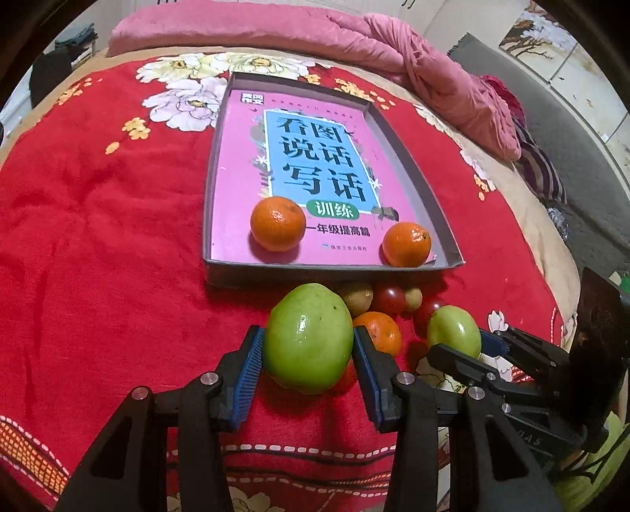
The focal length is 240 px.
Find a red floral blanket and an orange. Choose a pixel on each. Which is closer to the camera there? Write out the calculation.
Red floral blanket: pixel (106, 306), depth ≈ 11.7 cm
Orange: pixel (276, 223), depth ≈ 15.4 cm
Comparison: 11.7 < 15.4
Closer: red floral blanket
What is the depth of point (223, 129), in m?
0.219
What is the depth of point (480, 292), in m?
0.239
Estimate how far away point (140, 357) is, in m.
0.116
